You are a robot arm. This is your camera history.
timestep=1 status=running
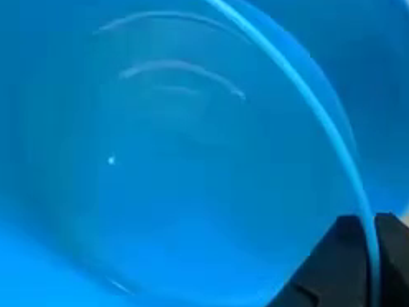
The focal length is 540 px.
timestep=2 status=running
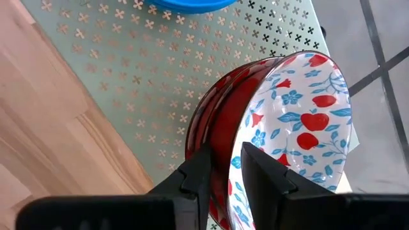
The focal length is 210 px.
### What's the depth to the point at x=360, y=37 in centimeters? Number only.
137.0

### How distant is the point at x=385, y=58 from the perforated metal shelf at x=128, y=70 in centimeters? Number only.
190.2

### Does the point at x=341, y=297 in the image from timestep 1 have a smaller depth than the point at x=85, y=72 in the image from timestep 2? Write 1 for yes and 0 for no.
1

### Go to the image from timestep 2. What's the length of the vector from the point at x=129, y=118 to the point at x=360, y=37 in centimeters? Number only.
170.2

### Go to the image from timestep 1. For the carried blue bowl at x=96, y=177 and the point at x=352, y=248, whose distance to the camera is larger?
carried blue bowl at x=96, y=177

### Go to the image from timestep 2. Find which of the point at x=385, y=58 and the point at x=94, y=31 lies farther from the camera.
point at x=385, y=58

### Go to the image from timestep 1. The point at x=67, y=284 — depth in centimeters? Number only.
16.0

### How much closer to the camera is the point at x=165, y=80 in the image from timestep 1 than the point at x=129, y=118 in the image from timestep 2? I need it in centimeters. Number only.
3.4

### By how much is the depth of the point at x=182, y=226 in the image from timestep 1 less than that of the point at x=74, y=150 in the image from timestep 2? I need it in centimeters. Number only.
13.7

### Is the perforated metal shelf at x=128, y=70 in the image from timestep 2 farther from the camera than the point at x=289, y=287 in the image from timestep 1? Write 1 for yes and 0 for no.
1

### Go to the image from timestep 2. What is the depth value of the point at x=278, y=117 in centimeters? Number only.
15.3

